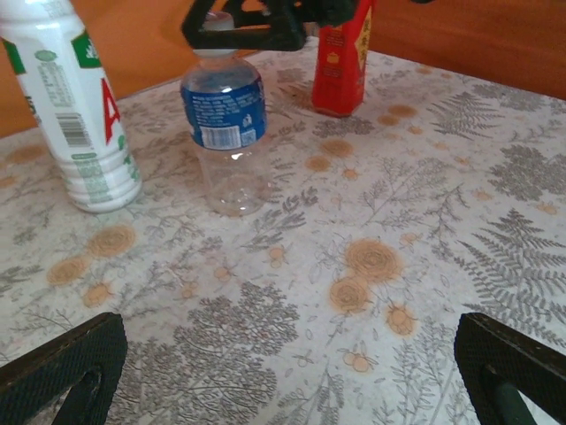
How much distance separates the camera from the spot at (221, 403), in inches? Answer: 7.8 inches.
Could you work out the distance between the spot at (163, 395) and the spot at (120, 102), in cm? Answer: 43.7 centimeters.
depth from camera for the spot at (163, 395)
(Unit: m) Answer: 0.202 meters.
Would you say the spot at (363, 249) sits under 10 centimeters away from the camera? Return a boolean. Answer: False
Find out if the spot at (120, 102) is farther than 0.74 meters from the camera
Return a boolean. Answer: False
